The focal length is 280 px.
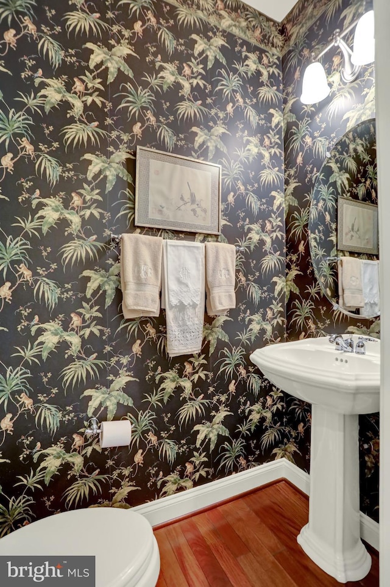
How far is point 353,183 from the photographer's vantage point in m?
1.40

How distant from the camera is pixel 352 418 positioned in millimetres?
1185

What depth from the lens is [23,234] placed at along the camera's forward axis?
1178 millimetres

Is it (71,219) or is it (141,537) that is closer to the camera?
(141,537)

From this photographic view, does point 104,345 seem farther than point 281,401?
No

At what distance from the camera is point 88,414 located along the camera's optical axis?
128 centimetres

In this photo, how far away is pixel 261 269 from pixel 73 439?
4.44 feet

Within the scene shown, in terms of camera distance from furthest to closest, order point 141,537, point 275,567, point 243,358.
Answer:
point 243,358
point 275,567
point 141,537

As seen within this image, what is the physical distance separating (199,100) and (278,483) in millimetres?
2317

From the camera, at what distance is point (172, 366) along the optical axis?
4.78 feet

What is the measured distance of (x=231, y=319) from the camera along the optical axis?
1621 mm

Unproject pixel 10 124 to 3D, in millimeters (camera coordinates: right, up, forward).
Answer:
(-774, 710, 1156)

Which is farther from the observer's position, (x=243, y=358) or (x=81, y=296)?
(x=243, y=358)

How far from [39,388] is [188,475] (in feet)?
2.97

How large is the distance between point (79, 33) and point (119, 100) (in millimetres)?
312

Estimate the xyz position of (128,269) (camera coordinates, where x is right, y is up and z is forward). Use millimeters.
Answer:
(-311, 112, 1281)

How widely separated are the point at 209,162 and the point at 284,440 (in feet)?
5.80

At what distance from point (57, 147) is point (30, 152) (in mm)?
116

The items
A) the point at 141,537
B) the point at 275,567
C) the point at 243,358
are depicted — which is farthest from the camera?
the point at 243,358

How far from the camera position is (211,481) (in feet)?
5.06

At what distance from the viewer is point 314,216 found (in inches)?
62.9

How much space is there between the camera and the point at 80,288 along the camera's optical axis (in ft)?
4.17

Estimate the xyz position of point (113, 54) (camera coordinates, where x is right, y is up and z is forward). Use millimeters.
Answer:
(-394, 1159, 1334)
